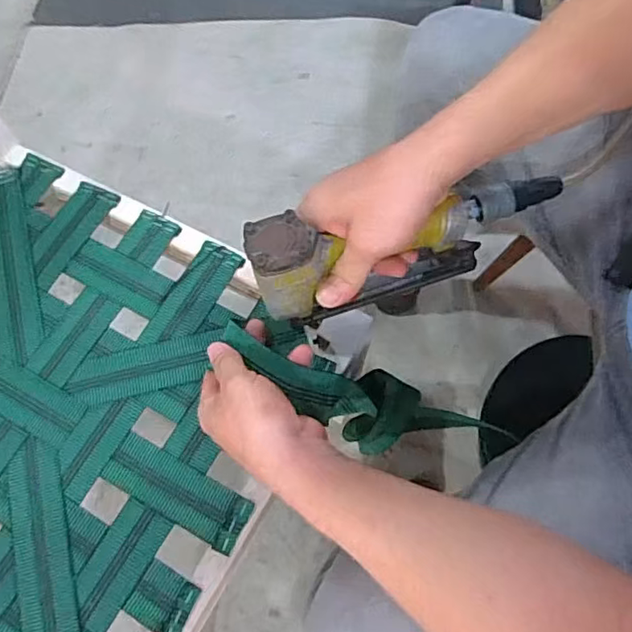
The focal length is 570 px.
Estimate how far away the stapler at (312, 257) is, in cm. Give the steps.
Edge pixels: (243, 231), (564, 187)
True span ≈ 26.9 cm
Span in the image = √((564 − 243)² + (231 − 187)²) = 324 px
Depth = focal length × true span / span in the image = 570 × 26.9 / 324 = 47.3 cm
